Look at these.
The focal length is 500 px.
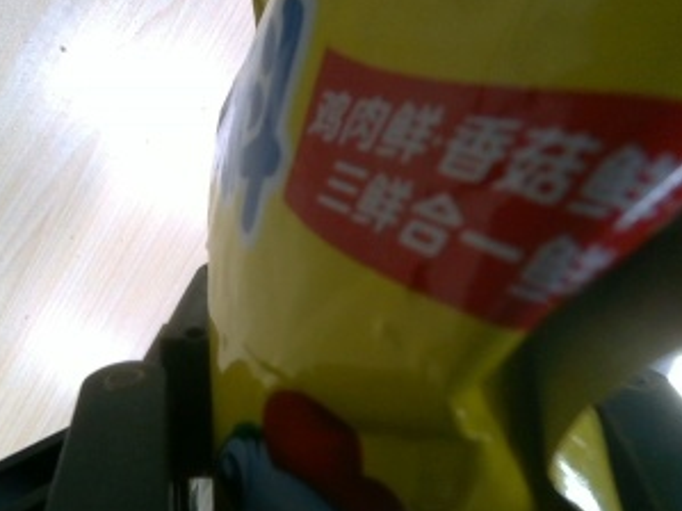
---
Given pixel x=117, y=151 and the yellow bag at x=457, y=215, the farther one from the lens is pixel x=117, y=151.
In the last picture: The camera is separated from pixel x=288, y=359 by 6 cm.
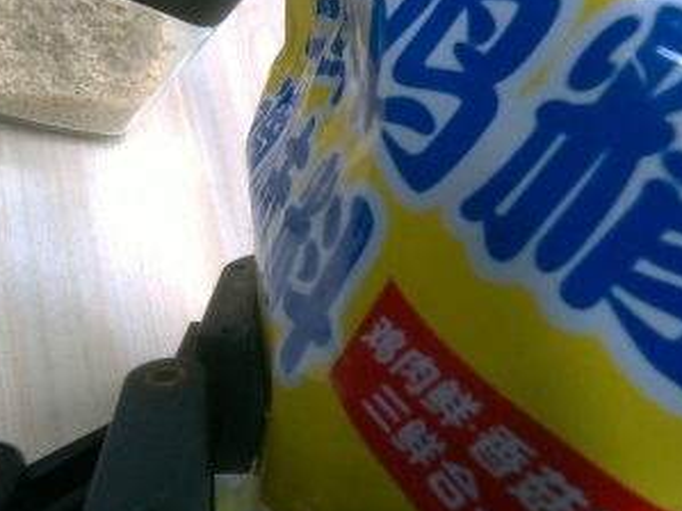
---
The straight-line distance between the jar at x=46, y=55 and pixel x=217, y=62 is 11 cm.
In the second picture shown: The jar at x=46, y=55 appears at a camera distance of 14 cm.
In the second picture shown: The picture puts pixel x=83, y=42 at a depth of 14 cm.
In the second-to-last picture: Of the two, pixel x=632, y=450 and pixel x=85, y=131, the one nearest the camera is pixel x=632, y=450.
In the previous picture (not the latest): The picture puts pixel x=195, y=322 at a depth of 9 cm.
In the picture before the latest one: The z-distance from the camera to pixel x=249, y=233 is 6 cm.
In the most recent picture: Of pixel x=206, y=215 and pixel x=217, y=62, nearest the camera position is pixel x=206, y=215.
